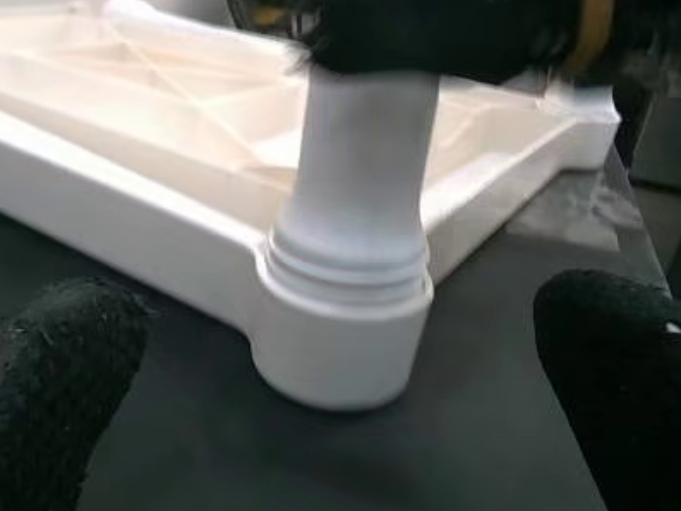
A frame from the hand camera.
(1) Would you say the spot at (383, 388) lies more than 100 mm from where the camera is? Reply YES or NO.
Solution: YES.
(2) How far from the camera would you say the spot at (40, 472) is?
Solution: 68 mm.
(3) camera to the spot at (427, 384) distance pls
Solution: 289 mm.
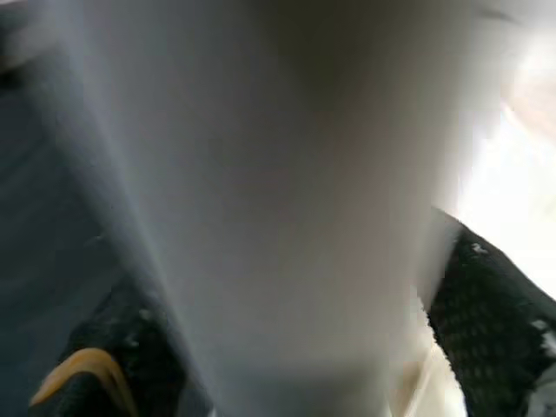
(4) Would you say the spot at (148, 155) lies more than 90 mm from where the camera is? Reply YES or NO.
Solution: NO.
(5) How far from the camera would you say the spot at (97, 70) is?
Solution: 48 mm.
(6) camera to the spot at (311, 58) distance pls
Solution: 45 mm.
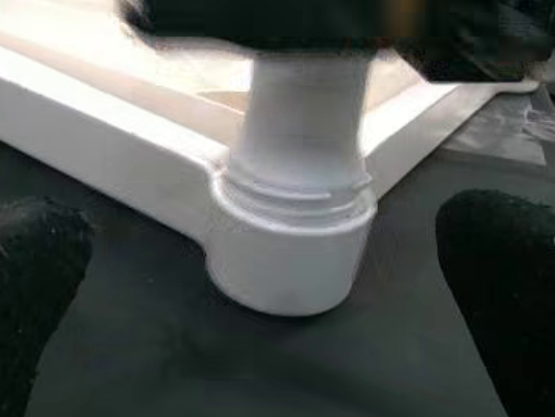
(7) Would you say the spot at (303, 370) lies more than 100 mm from where the camera is? Reply YES or NO.
Solution: YES.
(8) How far from the camera would you say the spot at (265, 301) is?
Solution: 243 mm.
(9) camera to the spot at (512, 251) distance pls
Solution: 87 mm.
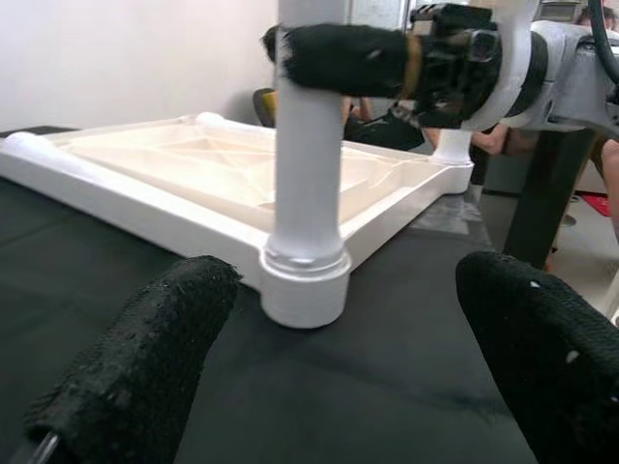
(10) Would you say the spot at (268, 256) lies more than 100 mm from where the camera is? Reply YES or NO.
Solution: YES.
(11) How far from the camera would you say the spot at (287, 43) is?
Solution: 186 mm.
(12) camera to the spot at (454, 76) distance pls
Solution: 198 mm.
